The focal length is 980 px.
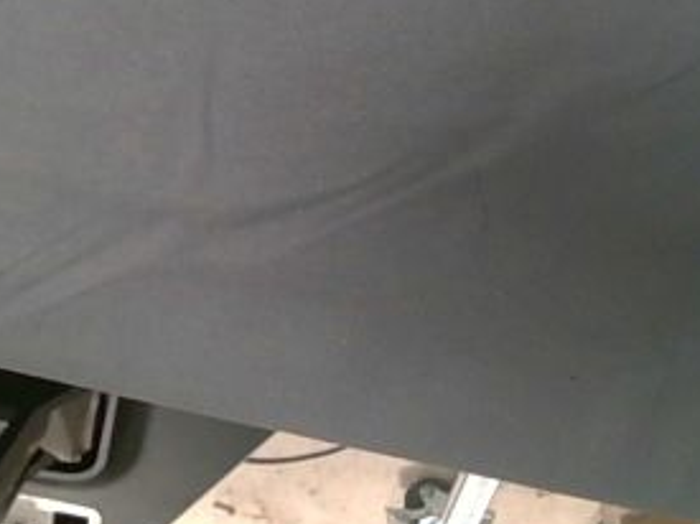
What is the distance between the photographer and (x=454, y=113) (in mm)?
269

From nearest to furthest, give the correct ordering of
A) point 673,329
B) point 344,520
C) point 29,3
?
point 29,3 → point 673,329 → point 344,520

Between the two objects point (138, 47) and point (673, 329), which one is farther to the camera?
point (673, 329)

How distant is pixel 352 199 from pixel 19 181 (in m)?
0.097

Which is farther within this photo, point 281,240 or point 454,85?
point 281,240

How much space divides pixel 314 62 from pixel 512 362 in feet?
0.372

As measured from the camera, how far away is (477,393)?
313mm

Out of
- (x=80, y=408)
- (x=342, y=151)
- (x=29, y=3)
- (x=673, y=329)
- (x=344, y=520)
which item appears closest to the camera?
(x=29, y=3)

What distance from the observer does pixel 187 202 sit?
0.282m

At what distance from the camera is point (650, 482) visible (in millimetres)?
330

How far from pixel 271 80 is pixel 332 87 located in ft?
0.055

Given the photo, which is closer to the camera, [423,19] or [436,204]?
[423,19]

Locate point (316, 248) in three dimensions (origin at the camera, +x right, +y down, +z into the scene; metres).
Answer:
(-0.010, -0.005, 0.289)

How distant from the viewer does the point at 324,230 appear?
286 millimetres

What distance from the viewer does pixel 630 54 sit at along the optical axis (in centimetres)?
26.1

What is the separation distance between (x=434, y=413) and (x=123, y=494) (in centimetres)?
81.2

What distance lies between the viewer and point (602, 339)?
0.304 m

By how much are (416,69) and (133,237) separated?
0.096m

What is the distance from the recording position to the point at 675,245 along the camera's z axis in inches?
11.35

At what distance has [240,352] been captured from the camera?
1.005 ft

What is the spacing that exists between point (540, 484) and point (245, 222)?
133 millimetres

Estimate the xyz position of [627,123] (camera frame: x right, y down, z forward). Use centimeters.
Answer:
(7.6, -3.9, 27.0)

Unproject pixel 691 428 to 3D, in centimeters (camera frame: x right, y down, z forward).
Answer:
(10.7, 5.2, 31.9)
